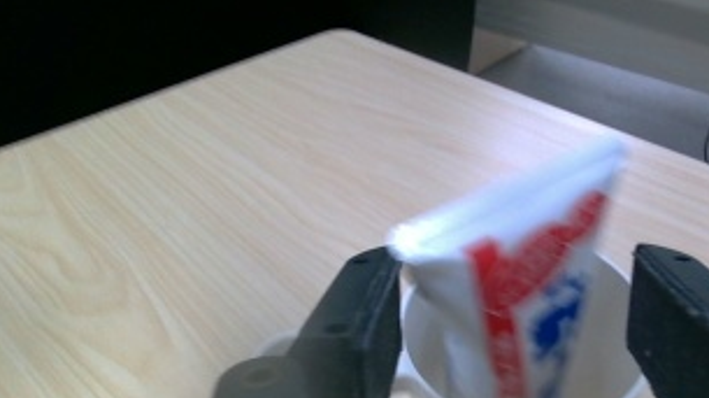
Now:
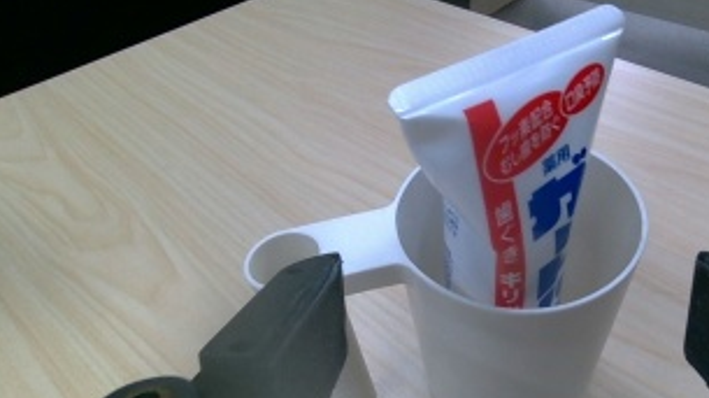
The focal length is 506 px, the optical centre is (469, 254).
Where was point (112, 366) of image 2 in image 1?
out of view
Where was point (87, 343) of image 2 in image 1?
out of view
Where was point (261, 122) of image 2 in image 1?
[264, 183]
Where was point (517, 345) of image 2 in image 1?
out of view
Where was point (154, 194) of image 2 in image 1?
[152, 255]
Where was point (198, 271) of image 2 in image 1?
[192, 340]
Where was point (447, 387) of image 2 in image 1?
out of view
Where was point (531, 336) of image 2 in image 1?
out of view
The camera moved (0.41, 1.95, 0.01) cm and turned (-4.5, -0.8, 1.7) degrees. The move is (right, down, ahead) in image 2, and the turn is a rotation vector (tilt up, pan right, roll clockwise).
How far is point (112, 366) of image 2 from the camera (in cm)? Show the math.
In image 1: out of view, so can't triangulate
Depth ≈ 23.1 cm
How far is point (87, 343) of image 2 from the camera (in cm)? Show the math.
In image 1: out of view, so can't triangulate
Depth ≈ 24.0 cm
